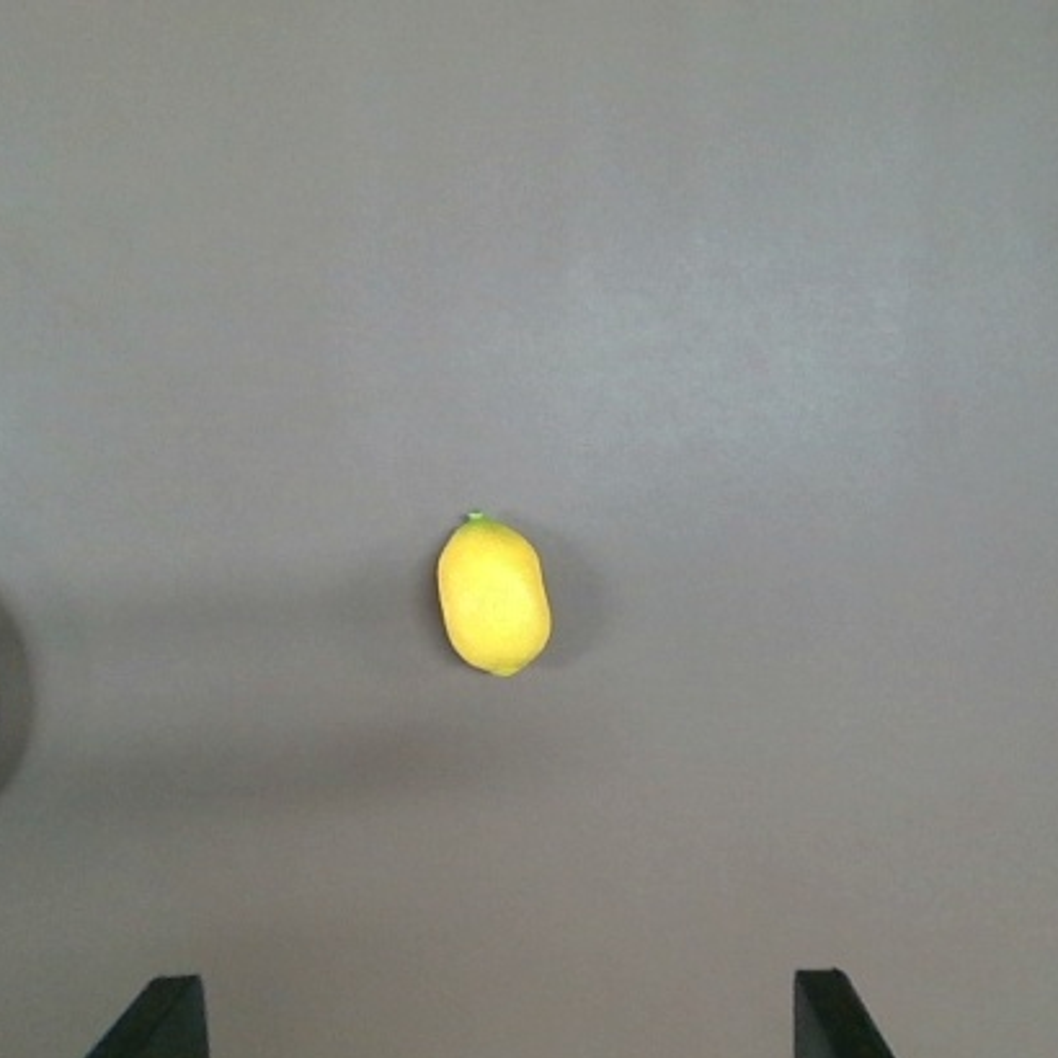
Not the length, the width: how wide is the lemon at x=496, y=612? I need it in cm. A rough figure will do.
6 cm.
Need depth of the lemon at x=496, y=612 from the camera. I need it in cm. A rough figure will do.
54 cm.
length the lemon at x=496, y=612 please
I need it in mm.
93 mm.
